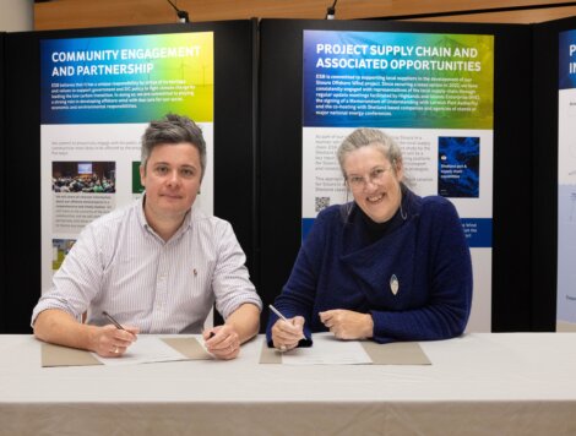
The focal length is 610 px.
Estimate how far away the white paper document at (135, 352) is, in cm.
151.4
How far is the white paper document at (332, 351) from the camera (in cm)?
152.8
